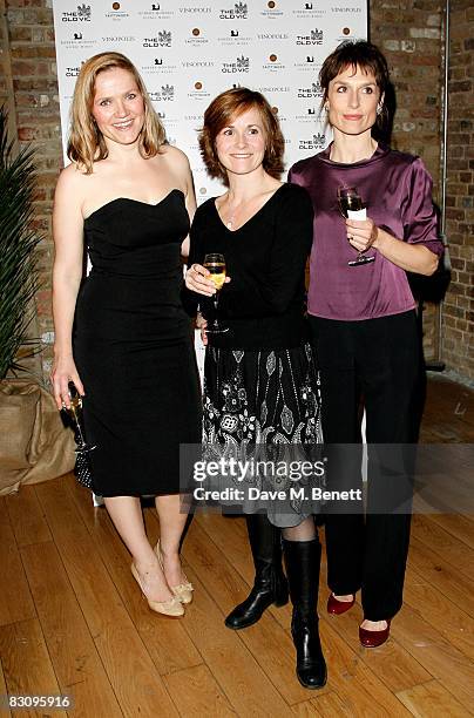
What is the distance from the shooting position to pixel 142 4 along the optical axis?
11.2ft

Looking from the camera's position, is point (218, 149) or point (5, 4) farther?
point (5, 4)

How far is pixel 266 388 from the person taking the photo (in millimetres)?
2211

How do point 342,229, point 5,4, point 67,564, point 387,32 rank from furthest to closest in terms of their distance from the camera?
point 387,32, point 5,4, point 67,564, point 342,229

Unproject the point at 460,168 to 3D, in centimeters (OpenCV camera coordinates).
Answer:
(157, -134, 520)

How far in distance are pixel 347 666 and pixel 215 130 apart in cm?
171

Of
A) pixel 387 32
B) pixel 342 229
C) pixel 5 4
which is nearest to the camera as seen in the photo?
pixel 342 229

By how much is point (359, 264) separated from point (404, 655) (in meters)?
1.27

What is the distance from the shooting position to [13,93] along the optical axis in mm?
4230

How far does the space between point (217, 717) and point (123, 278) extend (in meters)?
1.37

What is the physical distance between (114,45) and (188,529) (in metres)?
2.25

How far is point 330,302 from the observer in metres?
2.26

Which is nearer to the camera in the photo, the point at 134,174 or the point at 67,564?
the point at 134,174

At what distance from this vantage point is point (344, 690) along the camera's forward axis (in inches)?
88.7

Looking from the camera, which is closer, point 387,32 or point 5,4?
point 5,4

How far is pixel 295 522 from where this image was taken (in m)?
2.24

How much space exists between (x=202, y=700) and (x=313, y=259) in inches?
54.3

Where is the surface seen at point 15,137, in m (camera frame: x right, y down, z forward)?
(-1.27, -1.27, 4.28)

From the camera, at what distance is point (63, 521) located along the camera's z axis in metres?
3.50

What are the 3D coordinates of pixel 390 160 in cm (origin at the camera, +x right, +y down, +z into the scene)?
(45, -58, 217)

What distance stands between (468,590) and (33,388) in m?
2.42

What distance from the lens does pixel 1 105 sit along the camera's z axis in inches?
165

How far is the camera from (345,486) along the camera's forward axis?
2.41 metres
